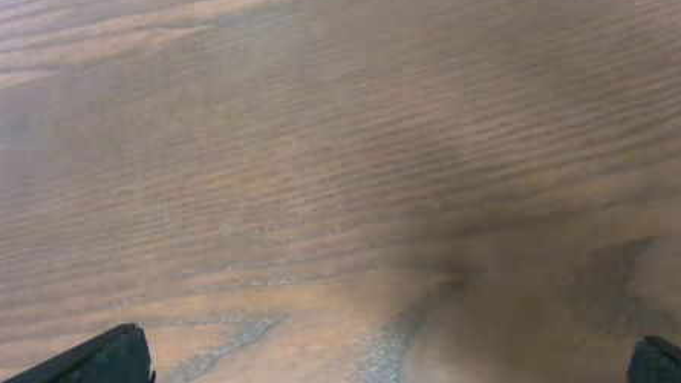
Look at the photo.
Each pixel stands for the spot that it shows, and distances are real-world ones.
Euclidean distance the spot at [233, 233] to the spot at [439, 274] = 10 cm
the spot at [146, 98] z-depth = 29 cm
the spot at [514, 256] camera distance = 20 cm
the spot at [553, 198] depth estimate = 21 cm
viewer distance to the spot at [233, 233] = 24 cm
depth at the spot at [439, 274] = 21 cm
